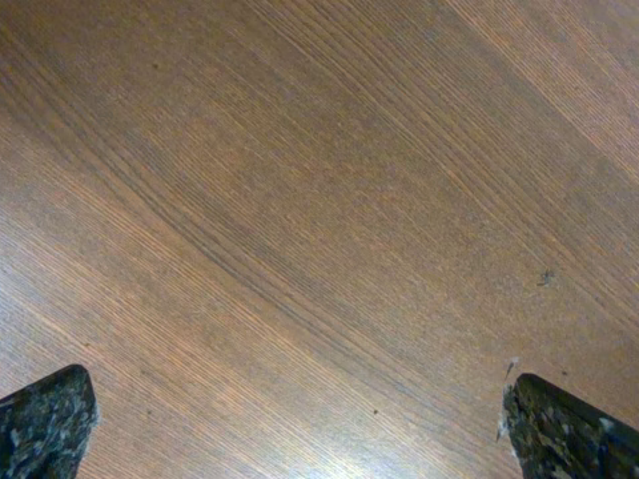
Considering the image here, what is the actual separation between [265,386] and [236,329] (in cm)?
5.1

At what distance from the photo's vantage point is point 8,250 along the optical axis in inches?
11.84

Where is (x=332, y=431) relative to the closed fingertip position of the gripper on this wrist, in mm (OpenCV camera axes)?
(13, 119, 248)

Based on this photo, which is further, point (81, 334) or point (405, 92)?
point (405, 92)

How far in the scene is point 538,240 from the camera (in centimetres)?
36.3

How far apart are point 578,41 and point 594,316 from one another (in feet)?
0.76

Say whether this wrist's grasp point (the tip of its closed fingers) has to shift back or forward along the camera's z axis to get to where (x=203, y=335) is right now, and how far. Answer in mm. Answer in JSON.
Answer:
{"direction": "forward", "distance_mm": 229}

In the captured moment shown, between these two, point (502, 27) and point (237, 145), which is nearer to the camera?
point (237, 145)

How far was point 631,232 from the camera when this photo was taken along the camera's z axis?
1.233ft

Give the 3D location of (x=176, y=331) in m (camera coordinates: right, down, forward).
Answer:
(-0.107, 0.069, 0.321)

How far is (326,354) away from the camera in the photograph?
13.37 inches

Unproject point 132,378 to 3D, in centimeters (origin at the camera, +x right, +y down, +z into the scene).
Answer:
(-13.9, 10.4, 31.8)

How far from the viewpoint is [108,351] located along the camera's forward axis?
0.31m

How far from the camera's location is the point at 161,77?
312 mm

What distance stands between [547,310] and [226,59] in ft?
1.08

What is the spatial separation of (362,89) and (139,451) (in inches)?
12.77

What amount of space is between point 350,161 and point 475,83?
122 millimetres

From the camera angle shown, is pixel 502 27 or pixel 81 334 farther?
pixel 502 27

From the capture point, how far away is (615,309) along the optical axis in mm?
377

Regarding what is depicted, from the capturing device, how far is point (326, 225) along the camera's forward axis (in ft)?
1.10

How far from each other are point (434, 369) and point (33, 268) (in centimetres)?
31.5

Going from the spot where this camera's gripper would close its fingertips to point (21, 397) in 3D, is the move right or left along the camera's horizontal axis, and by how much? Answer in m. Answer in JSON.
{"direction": "left", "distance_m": 0.049}

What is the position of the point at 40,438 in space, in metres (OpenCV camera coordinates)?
(-0.049, 0.035, 0.074)

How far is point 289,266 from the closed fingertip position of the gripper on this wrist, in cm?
23.8

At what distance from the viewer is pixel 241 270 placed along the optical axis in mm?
327
